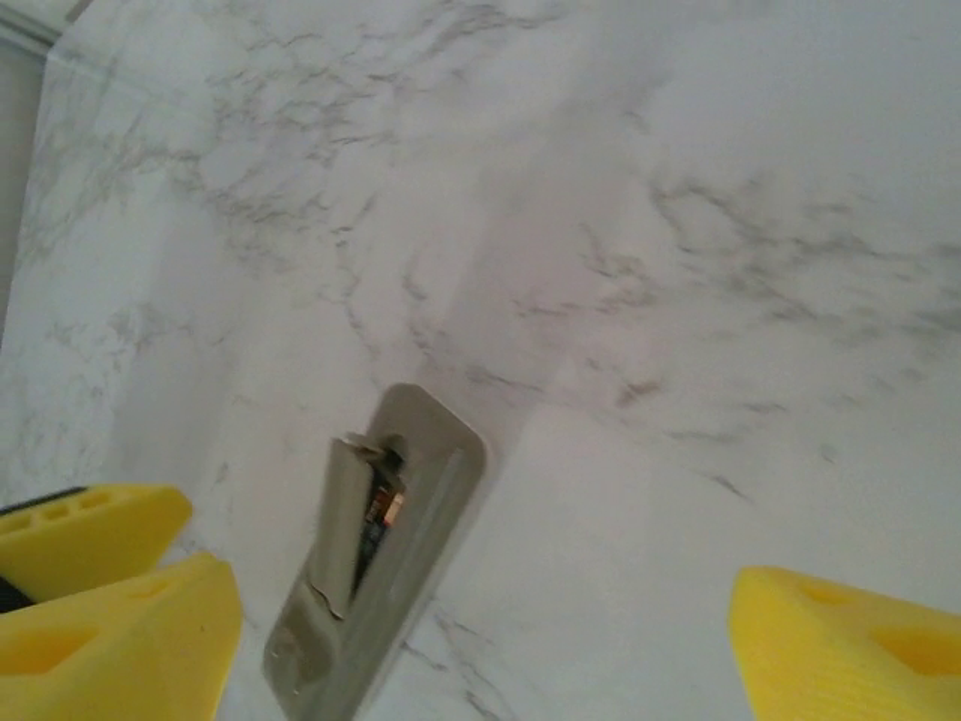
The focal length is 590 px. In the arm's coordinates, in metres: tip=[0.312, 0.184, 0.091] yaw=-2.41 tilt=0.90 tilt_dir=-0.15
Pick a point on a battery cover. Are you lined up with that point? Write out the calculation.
Battery cover: at (340, 529)
Spot straight below the gripper: (675, 556)
Offset right in the image: about -0.102 m
Offset up in the image: about 0.004 m
Image right, in the arm's axes = (cos(yaw), sin(yaw)) = (cos(-2.41), sin(-2.41)) = (-0.744, -0.668)
Image up, in the arm's axes = (-sin(yaw), cos(yaw)) = (0.668, -0.744)
Move = offset right * image right + offset up * image up = -0.102 * (-0.744, -0.668) + 0.004 * (0.668, -0.744) = (0.079, 0.065) m
Goal = tip + move = (0.312, 0.184) + (0.079, 0.065) = (0.391, 0.249) m
Distance to move = sqrt(0.079^2 + 0.065^2) = 0.102 m
Lined up (within 0.02 m)? 0.102 >= 0.02, so no
